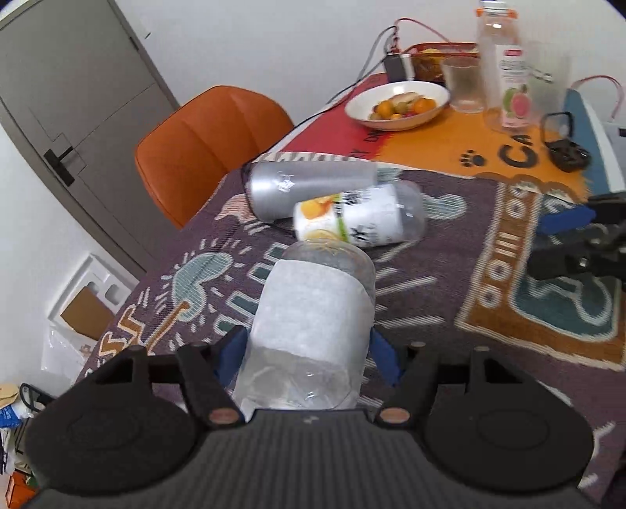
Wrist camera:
The distance between the lens and the point at (316, 167) is 0.33 metres.
The distance between the lens and the point at (508, 131) is 0.35 metres.
The distance between the lens and the point at (501, 105) is 0.33 metres.
